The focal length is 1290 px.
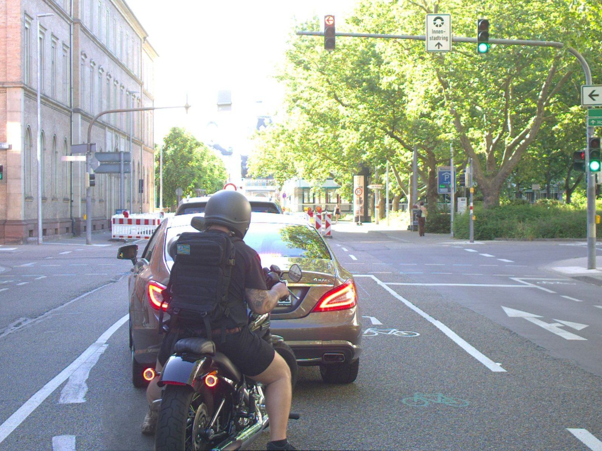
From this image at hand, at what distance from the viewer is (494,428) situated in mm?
8863

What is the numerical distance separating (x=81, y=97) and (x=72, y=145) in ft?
12.0

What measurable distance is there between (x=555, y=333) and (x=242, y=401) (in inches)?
364

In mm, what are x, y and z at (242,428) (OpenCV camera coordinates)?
(-319, 1091, 6977)

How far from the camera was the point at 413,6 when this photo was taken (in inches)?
2033

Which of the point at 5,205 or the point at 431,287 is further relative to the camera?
the point at 5,205

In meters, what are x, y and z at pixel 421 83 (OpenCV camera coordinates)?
(5.70, -6.64, 61.02)

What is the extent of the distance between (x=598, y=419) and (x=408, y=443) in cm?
175

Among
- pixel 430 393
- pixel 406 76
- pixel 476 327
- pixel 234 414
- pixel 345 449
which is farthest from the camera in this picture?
pixel 406 76

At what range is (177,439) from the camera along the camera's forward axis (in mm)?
6427

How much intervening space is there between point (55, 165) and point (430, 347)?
41.6m

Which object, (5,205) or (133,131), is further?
(133,131)

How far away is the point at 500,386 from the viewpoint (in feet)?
35.7

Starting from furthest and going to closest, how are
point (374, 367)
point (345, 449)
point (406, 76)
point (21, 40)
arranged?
point (406, 76), point (21, 40), point (374, 367), point (345, 449)

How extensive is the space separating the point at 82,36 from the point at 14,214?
48.1 ft

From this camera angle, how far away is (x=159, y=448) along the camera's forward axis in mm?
6434

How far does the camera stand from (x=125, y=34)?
75.5m

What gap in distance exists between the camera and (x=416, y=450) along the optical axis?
8064mm

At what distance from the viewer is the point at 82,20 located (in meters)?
59.7

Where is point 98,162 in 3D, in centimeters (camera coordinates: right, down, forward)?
(-1001, -309, 6346)

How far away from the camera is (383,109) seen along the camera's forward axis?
70.2 meters

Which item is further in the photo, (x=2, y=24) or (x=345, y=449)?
(x=2, y=24)

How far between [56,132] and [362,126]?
26.0m
